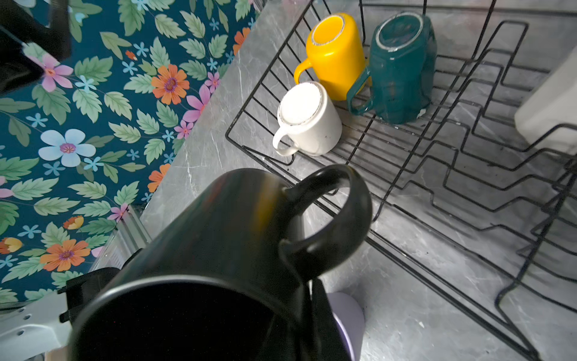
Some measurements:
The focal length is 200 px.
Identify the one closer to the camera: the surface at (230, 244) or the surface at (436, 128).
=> Closer: the surface at (230, 244)
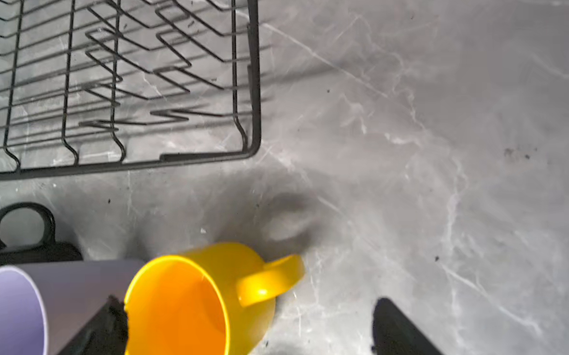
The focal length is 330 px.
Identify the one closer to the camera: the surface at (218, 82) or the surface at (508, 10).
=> Closer: the surface at (508, 10)
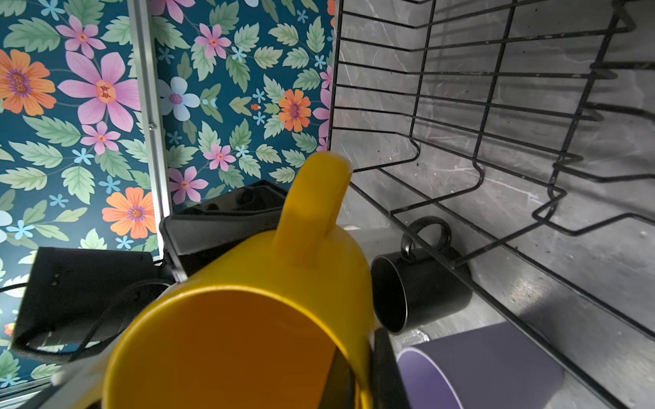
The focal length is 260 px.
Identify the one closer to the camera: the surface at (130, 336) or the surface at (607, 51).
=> Closer: the surface at (130, 336)
